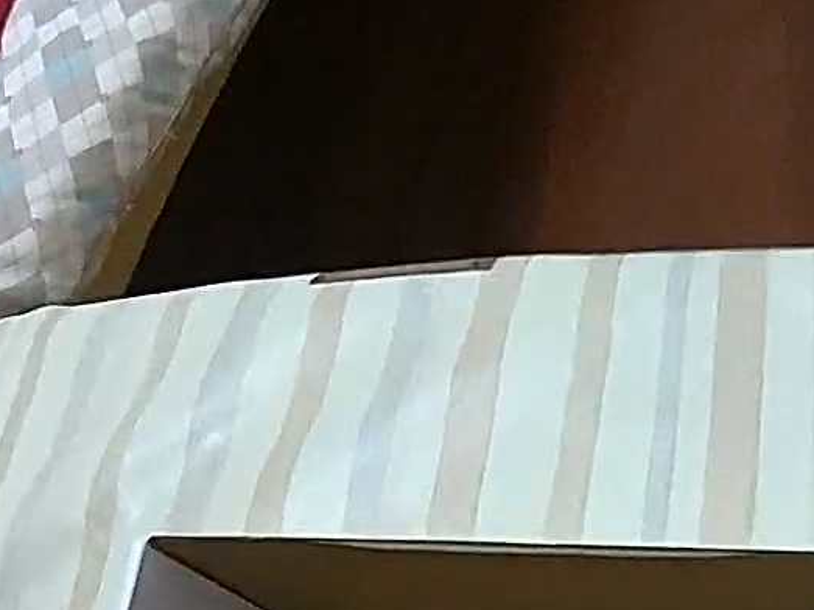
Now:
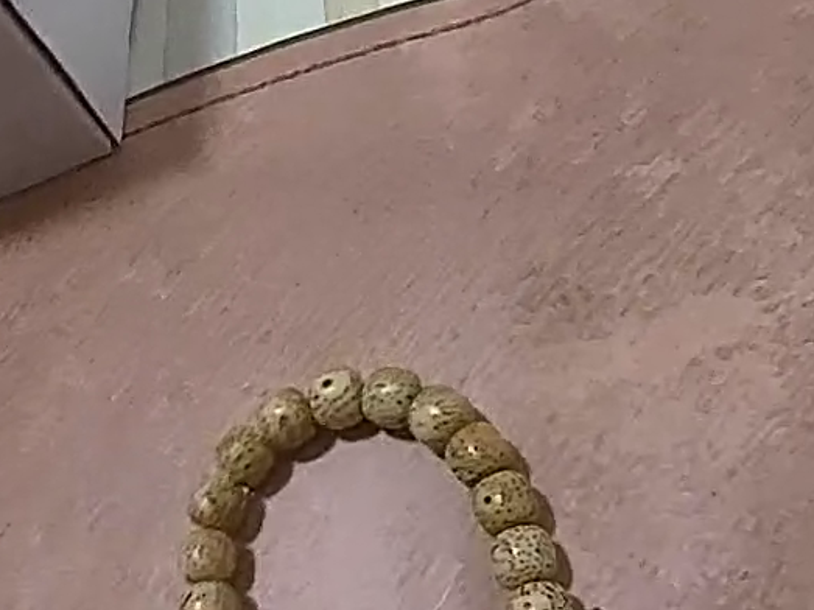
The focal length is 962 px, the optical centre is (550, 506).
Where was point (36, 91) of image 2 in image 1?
out of view
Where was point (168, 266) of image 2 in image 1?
out of view
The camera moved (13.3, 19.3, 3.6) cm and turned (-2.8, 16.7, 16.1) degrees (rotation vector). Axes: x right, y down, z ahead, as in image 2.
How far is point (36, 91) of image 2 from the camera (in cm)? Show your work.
Match in image 1: out of view, so can't triangulate
Depth by eye ≈ 15.3 cm
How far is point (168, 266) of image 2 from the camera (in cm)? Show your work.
Match in image 1: out of view, so can't triangulate
Depth by eye ≈ 16.5 cm
